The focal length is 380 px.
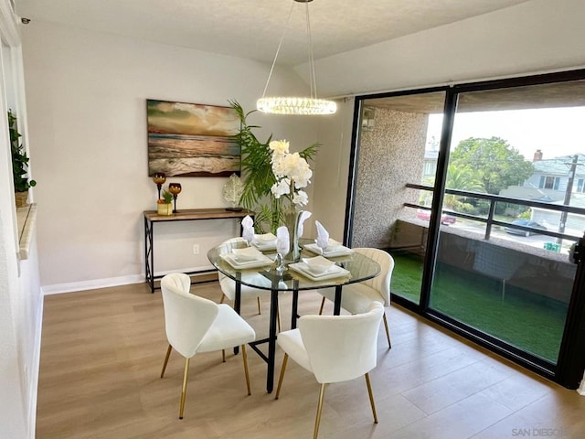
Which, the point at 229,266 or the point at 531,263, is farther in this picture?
the point at 531,263

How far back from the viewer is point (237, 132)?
4.31 metres

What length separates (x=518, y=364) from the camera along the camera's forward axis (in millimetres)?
2871

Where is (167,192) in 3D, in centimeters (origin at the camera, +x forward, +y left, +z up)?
(399, 132, 29)

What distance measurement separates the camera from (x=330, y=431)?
2084 millimetres

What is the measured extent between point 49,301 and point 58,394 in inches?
61.7

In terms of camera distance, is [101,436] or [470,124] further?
[470,124]

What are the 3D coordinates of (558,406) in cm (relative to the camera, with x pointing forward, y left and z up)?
(240, -169, -119)

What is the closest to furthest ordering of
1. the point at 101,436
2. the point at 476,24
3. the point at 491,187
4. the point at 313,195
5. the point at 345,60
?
the point at 101,436 < the point at 476,24 < the point at 491,187 < the point at 345,60 < the point at 313,195

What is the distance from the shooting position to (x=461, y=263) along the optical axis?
3.49 m

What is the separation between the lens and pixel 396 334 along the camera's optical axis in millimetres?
3260

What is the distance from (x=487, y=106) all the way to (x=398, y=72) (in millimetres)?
855

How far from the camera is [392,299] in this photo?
4023 mm

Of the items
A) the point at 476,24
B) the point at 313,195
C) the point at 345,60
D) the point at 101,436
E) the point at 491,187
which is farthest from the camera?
the point at 313,195

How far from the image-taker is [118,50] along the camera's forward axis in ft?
11.9

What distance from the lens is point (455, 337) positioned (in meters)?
3.24

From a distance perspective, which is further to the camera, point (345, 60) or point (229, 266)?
point (345, 60)

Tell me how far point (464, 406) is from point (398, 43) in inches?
109

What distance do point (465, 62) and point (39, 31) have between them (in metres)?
3.58

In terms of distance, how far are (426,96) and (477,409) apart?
2.71 meters

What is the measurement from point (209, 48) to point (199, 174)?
131 cm

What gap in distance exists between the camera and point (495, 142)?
10.2 feet

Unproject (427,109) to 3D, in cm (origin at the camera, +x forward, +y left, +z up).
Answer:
(373, -133, 109)
